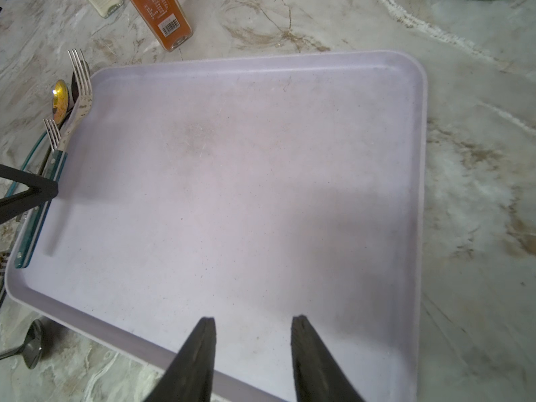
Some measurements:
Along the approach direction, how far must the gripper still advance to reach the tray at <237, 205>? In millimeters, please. 113 millimeters.
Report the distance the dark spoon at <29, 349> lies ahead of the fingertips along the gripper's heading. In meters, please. 0.064 meters.
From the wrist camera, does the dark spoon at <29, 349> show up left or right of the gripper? Left.
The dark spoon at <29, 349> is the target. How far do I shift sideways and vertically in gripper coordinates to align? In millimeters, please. Left: 208 millimeters, then down: 120 millimeters.
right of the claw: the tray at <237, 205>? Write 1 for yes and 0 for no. 0
